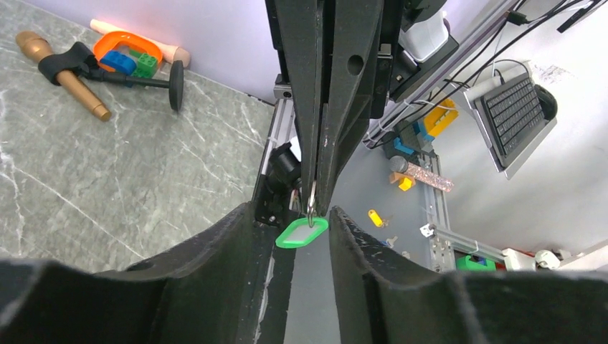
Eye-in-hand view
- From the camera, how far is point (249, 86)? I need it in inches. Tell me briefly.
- The distance from the camera to point (249, 86) is 33.6 inches.
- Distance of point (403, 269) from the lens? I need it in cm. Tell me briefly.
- The range from the camera to point (403, 269) is 7.5 centimeters.
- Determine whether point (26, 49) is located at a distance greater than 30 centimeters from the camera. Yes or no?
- Yes.
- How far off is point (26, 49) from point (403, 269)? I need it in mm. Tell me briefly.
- The segment joining point (403, 269) and point (26, 49) has a length of 825 millimeters.
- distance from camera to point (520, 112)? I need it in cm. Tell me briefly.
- Seen from the camera, point (520, 112) lies at a depth of 67.7 centimeters.
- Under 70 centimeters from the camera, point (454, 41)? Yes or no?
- Yes.
